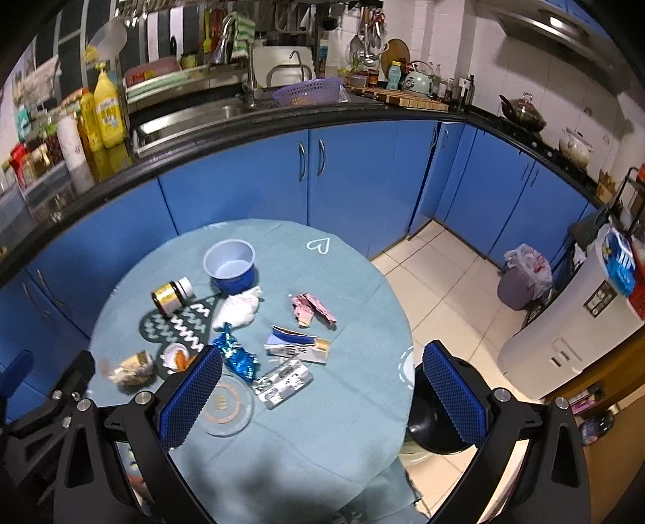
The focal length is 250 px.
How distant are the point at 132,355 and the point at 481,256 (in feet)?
5.74

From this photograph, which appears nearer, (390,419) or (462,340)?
(390,419)

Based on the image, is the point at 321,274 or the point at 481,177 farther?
the point at 481,177

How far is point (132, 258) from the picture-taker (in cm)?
42.5

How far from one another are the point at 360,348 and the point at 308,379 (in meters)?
0.09

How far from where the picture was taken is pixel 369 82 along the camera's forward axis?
103.4cm

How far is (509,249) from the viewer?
117.4 cm

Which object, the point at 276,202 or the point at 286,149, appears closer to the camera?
the point at 286,149

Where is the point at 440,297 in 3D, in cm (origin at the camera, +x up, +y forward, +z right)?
(-11.8, 115.2, 60.2)

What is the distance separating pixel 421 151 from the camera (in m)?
0.94

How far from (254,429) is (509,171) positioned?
1.50 metres

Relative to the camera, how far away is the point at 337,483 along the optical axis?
21.2 centimetres

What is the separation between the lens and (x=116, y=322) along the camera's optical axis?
1.068ft

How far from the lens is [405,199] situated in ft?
3.65

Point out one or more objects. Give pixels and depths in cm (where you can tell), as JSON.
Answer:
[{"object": "pink wrapper", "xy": [311, 310], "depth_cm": 36.3}, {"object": "flattened box", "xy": [298, 347], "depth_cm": 31.1}, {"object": "bagged bin", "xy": [522, 278], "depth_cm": 97.0}, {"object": "dark bin", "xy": [437, 411]}, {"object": "blister pack", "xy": [284, 383], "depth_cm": 29.6}, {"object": "white appliance", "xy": [573, 331]}]

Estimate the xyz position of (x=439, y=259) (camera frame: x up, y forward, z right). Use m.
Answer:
(0.083, 1.333, 0.684)

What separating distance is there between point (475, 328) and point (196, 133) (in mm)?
1320

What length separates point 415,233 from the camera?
146.5 centimetres
